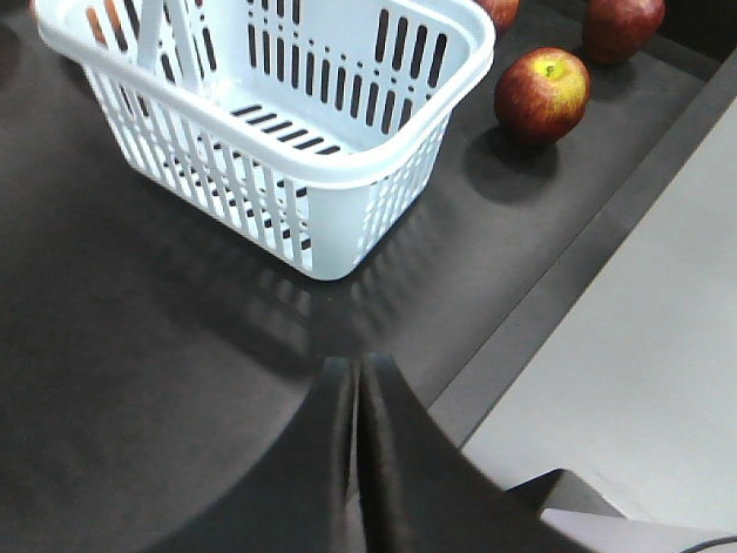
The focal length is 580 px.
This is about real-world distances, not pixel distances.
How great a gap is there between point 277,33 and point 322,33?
0.156ft

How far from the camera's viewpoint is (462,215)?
47.5cm

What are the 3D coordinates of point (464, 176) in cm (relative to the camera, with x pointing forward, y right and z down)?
(50.0, 8.3, -8.6)

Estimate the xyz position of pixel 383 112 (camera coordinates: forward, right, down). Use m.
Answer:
(0.477, 0.013, -0.137)

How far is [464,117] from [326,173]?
286 mm

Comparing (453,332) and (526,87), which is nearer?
(453,332)

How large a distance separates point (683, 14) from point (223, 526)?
0.733 meters

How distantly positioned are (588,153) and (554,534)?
0.516 meters

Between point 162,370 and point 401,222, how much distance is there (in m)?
0.210

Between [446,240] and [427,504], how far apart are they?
397 mm

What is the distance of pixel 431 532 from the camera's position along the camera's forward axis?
0.063 metres

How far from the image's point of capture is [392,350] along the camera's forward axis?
0.401 metres

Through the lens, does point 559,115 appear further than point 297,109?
No

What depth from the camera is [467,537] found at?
0.062 meters

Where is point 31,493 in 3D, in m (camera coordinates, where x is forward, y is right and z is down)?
(0.330, -0.189, 0.122)

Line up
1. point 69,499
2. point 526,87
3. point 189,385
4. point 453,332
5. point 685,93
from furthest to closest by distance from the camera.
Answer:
point 685,93
point 526,87
point 453,332
point 189,385
point 69,499

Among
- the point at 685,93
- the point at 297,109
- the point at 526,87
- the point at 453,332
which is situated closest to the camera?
the point at 453,332

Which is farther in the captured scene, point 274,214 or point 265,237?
point 265,237

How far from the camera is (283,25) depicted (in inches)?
18.84

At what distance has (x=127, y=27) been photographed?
419mm

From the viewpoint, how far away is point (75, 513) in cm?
32.6

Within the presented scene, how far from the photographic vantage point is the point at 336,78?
1.586 feet

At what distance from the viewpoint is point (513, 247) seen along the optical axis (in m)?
0.459
